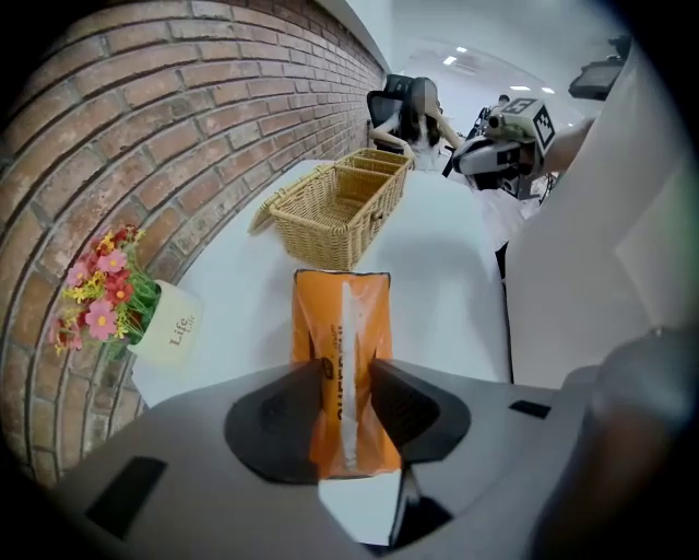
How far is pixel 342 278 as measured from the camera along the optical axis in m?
0.135

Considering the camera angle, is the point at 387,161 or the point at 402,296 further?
the point at 387,161

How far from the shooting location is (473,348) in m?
0.181

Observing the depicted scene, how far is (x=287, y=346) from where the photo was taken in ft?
0.636

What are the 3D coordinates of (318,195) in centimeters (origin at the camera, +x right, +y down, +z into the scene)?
(-5.6, -16.1, 28.8)

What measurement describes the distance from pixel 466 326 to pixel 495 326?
0.054 m

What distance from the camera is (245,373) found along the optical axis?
17.2 centimetres

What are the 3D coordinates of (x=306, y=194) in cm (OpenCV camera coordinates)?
(-7.1, -14.8, 25.8)

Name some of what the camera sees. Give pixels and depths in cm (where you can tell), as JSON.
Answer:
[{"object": "packet", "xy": [341, 318]}, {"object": "tabletop", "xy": [448, 286], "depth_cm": 23.4}, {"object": "container", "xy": [334, 213], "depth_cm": 32.5}]

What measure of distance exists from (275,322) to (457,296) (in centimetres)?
26.7

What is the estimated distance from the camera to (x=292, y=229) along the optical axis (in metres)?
0.213

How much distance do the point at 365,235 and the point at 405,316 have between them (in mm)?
130

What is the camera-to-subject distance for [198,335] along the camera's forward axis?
0.634 ft

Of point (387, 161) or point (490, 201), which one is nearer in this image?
point (387, 161)

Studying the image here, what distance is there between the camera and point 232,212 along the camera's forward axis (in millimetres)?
350

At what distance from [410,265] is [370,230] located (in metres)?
0.085

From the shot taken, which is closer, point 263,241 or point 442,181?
point 263,241

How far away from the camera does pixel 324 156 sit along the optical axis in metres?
0.743
